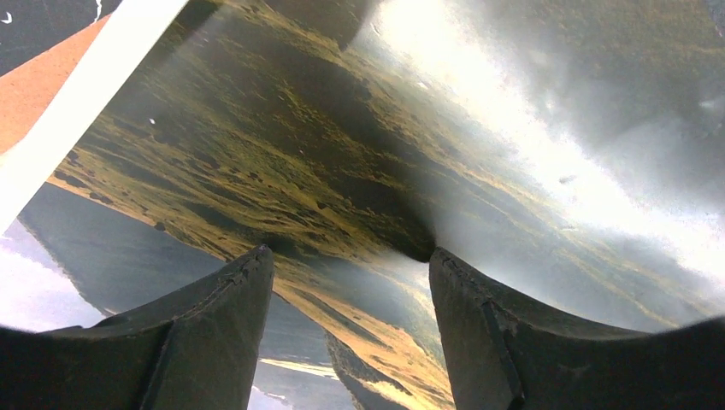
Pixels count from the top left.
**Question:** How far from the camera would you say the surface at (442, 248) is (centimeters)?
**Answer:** approximately 14.2 cm

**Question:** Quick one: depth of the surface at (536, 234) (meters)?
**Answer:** approximately 0.153 m

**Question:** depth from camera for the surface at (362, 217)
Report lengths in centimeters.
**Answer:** approximately 14.3 cm

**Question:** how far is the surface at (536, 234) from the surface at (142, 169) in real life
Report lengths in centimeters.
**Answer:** approximately 15.6 cm

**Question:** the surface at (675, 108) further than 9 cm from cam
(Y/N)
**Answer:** Y

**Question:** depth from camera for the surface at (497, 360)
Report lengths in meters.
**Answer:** approximately 0.078 m

